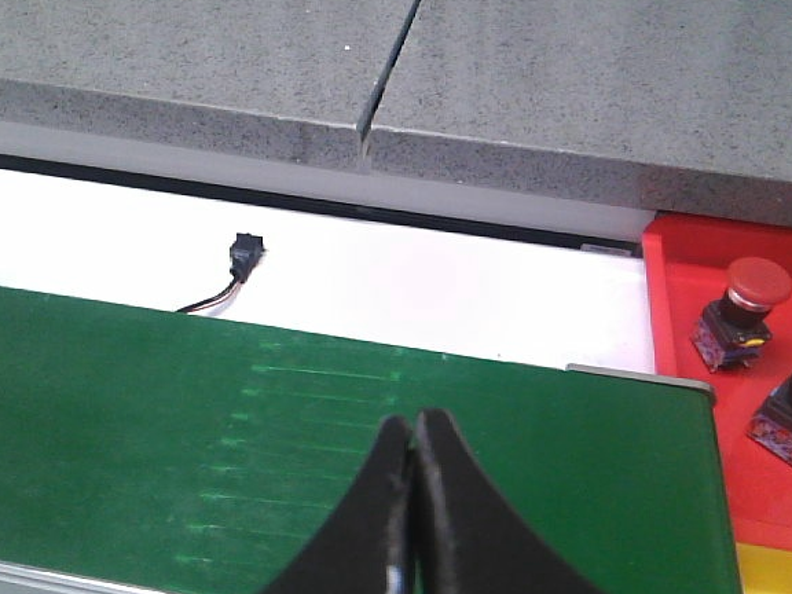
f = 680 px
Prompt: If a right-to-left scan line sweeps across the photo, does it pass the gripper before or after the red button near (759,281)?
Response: after

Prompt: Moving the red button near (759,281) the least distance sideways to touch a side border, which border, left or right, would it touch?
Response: right

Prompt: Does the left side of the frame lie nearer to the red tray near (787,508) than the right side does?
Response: no

